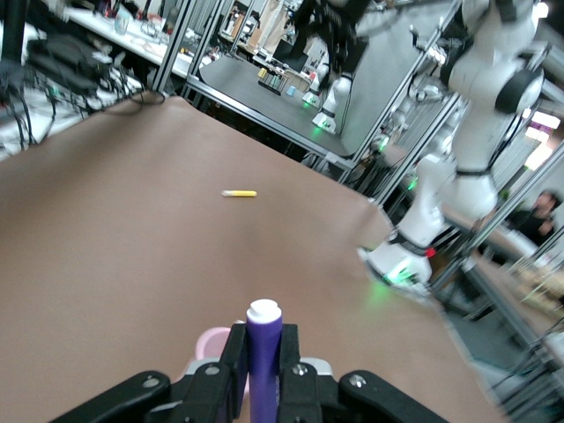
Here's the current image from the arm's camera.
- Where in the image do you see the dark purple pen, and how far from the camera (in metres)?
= (263, 348), 0.145 m
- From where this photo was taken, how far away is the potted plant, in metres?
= Can't see any potted plant
